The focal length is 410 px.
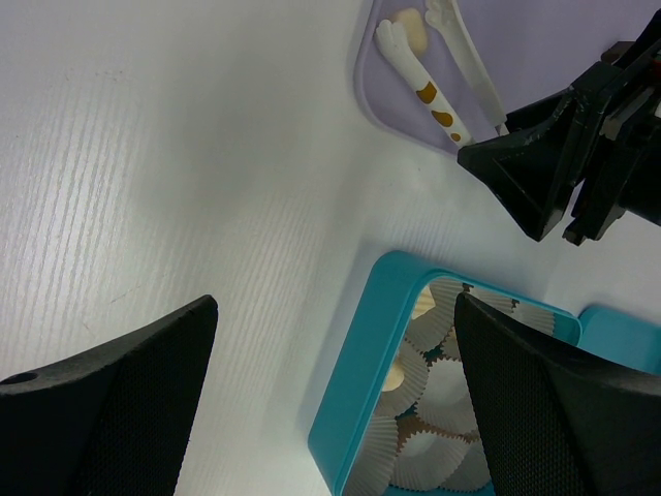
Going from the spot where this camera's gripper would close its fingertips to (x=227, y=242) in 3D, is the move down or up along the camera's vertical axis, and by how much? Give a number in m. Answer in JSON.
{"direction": "up", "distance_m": 0.023}

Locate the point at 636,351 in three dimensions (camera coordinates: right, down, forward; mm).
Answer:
(361, 123, 481)

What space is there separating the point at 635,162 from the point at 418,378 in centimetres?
21.3

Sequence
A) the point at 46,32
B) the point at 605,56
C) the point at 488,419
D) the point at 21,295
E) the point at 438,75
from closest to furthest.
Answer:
the point at 488,419
the point at 46,32
the point at 21,295
the point at 438,75
the point at 605,56

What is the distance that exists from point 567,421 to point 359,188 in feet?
0.753

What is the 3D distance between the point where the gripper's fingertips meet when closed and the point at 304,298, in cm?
14.6

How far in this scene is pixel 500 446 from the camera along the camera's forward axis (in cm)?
10.7

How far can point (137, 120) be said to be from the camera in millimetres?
226

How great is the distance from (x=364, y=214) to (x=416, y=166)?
55 mm

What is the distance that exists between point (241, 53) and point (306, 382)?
23.2 cm

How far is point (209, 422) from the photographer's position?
28.5cm

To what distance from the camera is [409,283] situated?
0.268 metres

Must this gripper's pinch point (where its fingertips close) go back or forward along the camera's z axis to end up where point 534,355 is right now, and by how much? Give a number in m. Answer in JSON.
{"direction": "back", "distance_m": 0.061}

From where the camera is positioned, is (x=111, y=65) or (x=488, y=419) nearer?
(x=488, y=419)

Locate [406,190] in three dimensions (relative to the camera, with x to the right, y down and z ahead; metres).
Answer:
(0.053, -0.045, 0.305)

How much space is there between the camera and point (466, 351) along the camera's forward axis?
134 mm

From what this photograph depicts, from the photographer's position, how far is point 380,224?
0.996ft

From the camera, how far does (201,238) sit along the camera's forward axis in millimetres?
255

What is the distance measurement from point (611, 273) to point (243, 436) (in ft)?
1.319

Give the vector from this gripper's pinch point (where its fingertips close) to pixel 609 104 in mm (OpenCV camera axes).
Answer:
(108, -75, 7)

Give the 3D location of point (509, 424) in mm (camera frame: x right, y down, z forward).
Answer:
(43, 44, 100)

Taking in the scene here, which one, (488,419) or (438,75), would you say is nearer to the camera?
(488,419)

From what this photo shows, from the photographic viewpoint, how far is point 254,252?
0.270m

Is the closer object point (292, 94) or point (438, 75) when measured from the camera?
point (292, 94)

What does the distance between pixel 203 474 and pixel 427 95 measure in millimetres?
308

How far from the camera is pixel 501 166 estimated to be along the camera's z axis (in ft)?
0.795

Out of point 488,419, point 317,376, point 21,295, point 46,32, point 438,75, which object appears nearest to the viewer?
point 488,419
